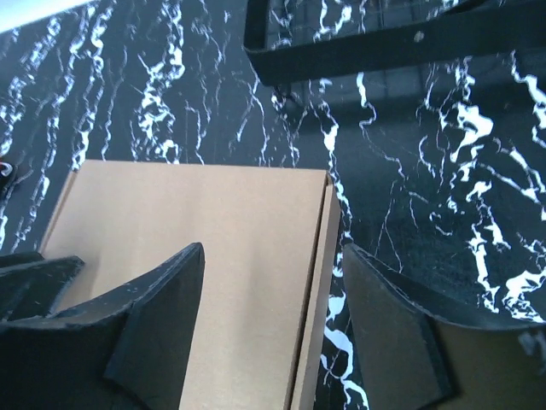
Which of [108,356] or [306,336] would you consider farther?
[306,336]

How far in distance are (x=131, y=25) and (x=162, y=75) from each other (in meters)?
0.13

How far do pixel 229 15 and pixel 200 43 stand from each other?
0.05 metres

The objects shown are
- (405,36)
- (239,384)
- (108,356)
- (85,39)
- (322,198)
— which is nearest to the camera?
(108,356)

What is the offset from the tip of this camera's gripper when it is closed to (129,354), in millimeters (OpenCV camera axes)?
(-31, 13, -75)

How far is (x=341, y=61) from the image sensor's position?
0.30 meters

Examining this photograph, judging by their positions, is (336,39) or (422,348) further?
(336,39)

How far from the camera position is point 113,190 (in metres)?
0.30

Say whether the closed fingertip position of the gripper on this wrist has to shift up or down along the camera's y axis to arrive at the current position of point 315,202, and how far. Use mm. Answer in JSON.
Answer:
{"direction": "up", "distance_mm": 24}

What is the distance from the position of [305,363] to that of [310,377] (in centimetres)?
2.7

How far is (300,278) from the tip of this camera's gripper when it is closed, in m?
0.08

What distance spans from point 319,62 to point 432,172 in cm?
14.2

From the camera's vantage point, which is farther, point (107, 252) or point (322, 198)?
point (107, 252)

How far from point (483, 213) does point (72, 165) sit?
46.1 centimetres

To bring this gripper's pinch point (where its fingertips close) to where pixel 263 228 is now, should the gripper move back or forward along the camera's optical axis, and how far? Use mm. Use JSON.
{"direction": "forward", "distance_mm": 100}

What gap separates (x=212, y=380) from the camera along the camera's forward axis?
222mm

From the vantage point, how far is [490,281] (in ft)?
0.81

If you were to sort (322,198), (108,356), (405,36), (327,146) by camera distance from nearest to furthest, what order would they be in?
(108,356) < (322,198) < (405,36) < (327,146)

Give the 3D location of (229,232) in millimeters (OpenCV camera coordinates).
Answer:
(-35, 18, 256)

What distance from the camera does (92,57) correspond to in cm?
49.5

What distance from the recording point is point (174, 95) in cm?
41.5

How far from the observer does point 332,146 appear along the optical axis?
32.5cm

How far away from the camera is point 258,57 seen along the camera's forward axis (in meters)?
0.30

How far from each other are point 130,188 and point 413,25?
0.27 m

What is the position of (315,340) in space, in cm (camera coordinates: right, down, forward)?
(2.7, 9.3, 23.4)

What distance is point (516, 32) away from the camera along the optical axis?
10.35 inches

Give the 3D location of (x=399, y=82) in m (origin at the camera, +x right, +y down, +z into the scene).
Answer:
(0.121, -0.124, 0.326)
